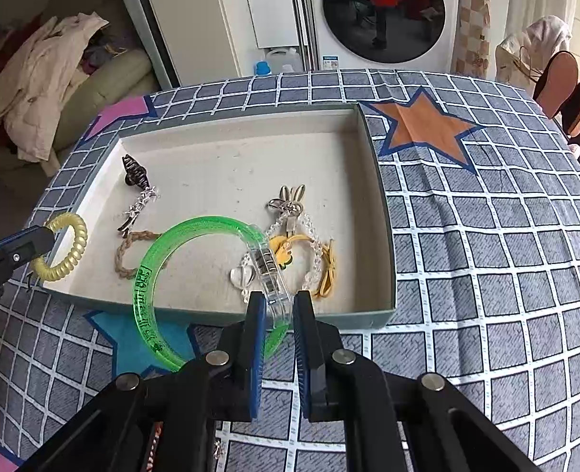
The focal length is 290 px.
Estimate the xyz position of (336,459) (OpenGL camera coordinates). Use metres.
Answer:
(0.030, -0.137, -0.140)

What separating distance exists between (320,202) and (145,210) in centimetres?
17.1

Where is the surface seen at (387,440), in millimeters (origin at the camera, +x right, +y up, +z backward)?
(20, -41, -46)

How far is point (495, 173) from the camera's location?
0.246 m

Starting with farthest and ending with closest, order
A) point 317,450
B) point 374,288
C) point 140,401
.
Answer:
point 374,288 → point 317,450 → point 140,401

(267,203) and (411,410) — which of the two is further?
(267,203)

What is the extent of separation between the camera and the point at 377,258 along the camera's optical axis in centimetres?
20.4

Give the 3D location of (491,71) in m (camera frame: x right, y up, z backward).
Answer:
(0.967, 0.758, -0.983)

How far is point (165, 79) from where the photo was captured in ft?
3.283

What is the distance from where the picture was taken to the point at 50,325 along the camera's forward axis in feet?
0.685

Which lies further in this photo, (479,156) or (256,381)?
(479,156)

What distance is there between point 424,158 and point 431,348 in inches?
7.21

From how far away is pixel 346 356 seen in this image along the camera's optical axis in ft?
0.252

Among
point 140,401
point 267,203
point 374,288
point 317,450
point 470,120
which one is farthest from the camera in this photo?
point 470,120

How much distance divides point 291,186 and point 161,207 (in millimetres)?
128

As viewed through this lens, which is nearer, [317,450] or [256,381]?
[256,381]

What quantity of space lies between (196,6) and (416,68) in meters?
0.922

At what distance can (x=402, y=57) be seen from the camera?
1.013 m

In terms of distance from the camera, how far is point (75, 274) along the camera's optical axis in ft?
0.779

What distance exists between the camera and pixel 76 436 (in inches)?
1.57

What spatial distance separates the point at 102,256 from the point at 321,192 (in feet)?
0.717

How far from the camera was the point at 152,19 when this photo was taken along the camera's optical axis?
76.8 centimetres

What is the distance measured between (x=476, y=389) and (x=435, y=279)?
0.089 m
